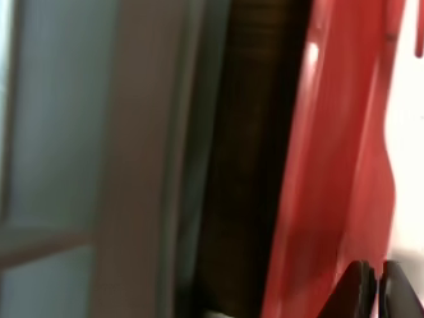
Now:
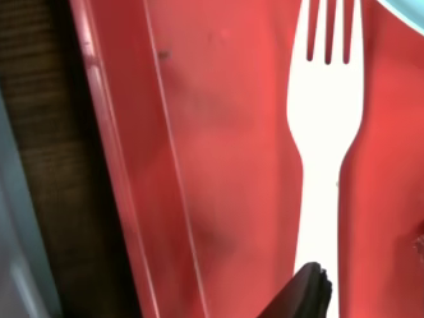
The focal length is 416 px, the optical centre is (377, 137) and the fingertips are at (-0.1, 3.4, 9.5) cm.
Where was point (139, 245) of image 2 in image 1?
[282, 250]
